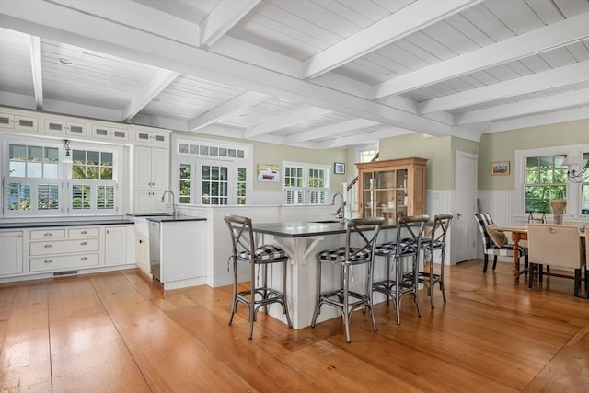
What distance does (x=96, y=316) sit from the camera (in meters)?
3.11

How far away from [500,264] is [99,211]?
22.6ft

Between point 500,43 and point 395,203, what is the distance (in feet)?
11.2

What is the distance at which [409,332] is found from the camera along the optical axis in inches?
110

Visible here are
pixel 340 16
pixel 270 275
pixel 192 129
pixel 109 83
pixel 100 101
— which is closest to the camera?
pixel 340 16

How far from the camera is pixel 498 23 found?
2.66 metres

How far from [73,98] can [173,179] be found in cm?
195

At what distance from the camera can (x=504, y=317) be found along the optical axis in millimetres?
3154

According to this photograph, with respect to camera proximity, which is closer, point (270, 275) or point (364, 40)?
point (364, 40)

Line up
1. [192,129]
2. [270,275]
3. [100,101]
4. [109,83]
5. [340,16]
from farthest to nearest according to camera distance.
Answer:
[192,129], [100,101], [109,83], [270,275], [340,16]

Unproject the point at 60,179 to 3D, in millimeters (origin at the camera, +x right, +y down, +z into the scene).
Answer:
(-3606, -269, 5035)

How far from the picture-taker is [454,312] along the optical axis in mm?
3297

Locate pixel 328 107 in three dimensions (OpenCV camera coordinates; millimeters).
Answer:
(402, -1069, 3916)

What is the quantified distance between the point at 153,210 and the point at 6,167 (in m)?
2.02

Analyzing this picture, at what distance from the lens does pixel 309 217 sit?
507cm

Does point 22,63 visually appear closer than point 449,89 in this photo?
Yes

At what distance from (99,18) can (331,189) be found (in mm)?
6717

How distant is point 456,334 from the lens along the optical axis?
9.06ft

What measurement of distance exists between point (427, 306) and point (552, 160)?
387 cm

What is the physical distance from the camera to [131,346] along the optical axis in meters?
2.48

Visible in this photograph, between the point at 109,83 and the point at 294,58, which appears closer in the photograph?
the point at 294,58

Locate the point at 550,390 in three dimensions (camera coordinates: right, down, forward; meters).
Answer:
(1.54, 1.16, 1.96)

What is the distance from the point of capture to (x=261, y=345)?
8.27 ft
